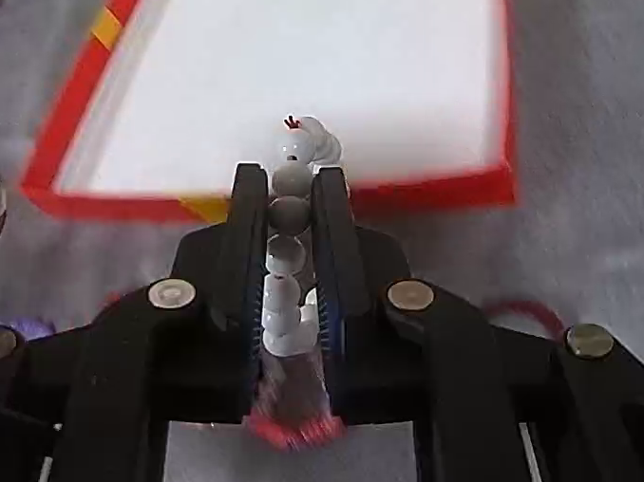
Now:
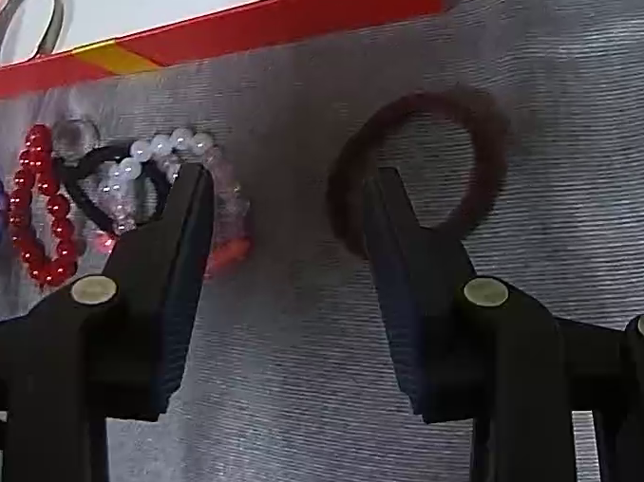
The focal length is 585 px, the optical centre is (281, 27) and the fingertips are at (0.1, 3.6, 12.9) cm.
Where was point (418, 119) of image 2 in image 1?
[502, 314]
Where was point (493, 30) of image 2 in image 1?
[567, 241]
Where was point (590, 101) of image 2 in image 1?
out of view
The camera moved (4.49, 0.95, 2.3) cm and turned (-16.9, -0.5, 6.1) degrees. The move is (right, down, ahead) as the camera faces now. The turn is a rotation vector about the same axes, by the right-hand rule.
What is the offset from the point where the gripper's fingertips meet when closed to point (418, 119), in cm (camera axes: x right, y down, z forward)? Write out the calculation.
In image 1: (502, 314)
Lens distortion: too large to triangulate
Depth ≈ 17.2 cm
Right of the camera = (x - centre x) * depth / focal length = (418 - 281) * 17.2 / 585 = 4.0 cm
Down from the camera = (y - centre y) * depth / focal length = (119 - 27) * 17.2 / 585 = 2.7 cm
From the fingertips = (right, down, depth) - fingertips = (4.0, 2.7, 17.2) - (0.1, 3.6, 12.9) = (3.9, -0.9, 4.3) cm
Between the fingers? no
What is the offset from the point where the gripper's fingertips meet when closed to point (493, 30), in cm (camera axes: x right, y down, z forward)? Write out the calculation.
In image 1: (567, 241)
Lens distortion: too large to triangulate
Depth ≈ 17.2 cm
Right of the camera ≈ 6.5 cm
Down from the camera ≈ 0.1 cm
From the fingertips = (right, down, depth) - fingertips = (6.5, 0.1, 17.2) - (0.1, 3.6, 12.9) = (6.4, -3.5, 4.3) cm
Between the fingers? no
